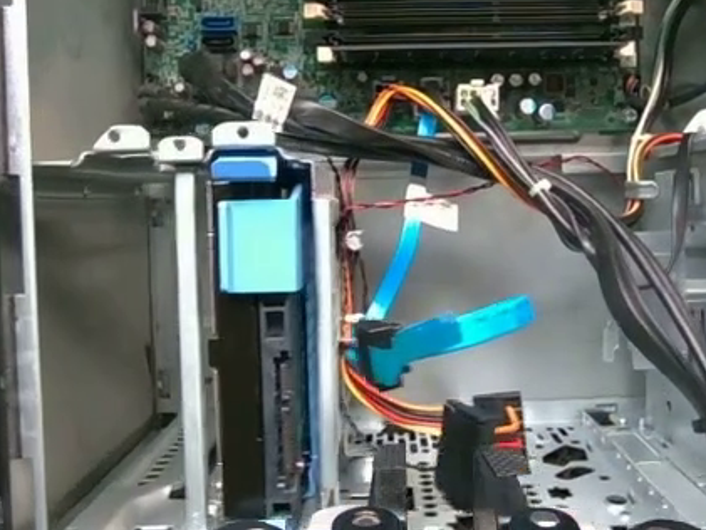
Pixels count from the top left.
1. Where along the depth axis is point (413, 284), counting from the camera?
13.7 in.
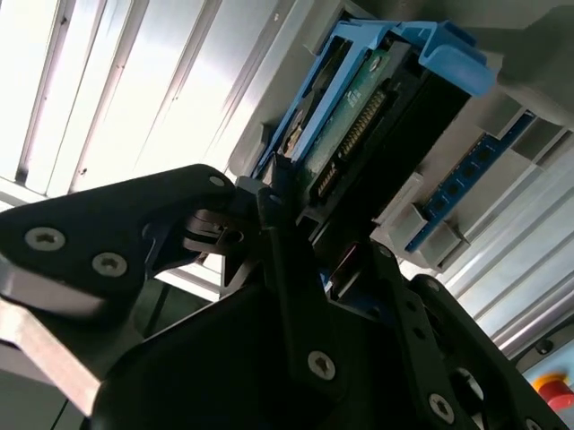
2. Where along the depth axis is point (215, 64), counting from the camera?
9.7 in.
